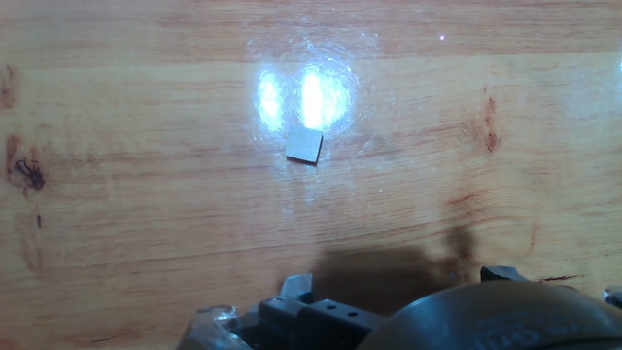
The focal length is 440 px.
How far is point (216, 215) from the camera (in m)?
0.43
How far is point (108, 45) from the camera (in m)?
0.42
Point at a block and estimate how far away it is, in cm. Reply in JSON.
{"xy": [303, 145], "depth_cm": 39.8}
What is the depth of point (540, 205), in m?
0.43
